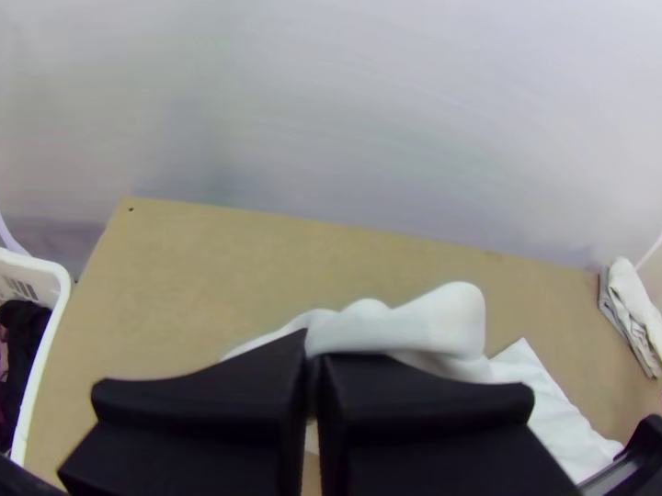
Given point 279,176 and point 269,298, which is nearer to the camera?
point 269,298

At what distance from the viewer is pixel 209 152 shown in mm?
447

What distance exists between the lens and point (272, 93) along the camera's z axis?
0.392 metres

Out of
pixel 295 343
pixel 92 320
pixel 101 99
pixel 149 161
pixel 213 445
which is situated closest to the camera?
pixel 213 445

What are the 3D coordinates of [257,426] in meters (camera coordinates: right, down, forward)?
(-0.010, 0.024, 0.038)

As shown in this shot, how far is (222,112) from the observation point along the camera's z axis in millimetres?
402

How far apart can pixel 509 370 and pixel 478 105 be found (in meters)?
0.380

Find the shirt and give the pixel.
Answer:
(433, 321)

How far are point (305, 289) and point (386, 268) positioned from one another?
11.8 cm

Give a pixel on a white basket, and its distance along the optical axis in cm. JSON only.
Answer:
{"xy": [51, 276], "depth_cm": 28.8}

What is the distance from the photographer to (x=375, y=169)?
49.3 cm

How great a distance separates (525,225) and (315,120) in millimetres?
489

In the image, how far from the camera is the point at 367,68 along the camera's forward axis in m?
0.374

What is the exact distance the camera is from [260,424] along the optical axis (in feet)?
0.123

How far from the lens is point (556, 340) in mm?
406

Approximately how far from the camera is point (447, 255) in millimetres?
469

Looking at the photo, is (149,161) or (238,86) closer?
(238,86)

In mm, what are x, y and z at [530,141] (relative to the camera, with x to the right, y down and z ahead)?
(354, -186, 455)

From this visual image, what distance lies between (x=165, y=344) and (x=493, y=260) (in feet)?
1.641
